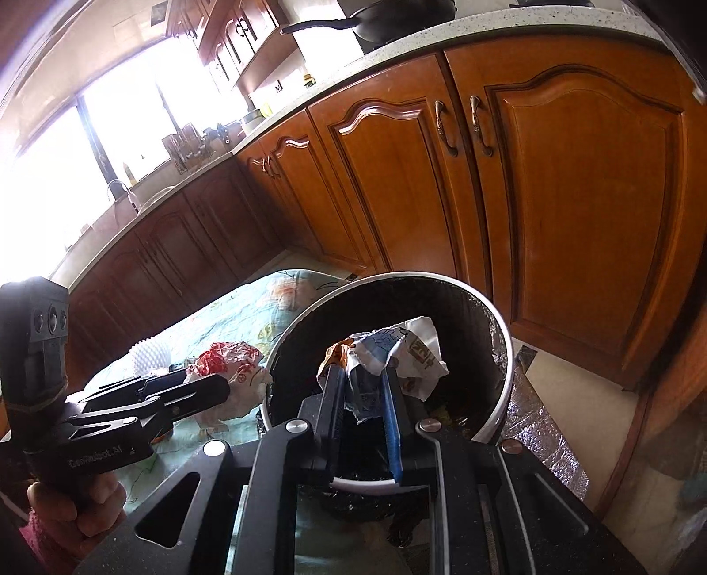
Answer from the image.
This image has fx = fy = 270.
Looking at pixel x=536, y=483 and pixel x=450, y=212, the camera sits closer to pixel x=536, y=483.
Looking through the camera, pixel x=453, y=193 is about 514 mm away.
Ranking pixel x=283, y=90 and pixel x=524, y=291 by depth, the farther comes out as pixel x=283, y=90.
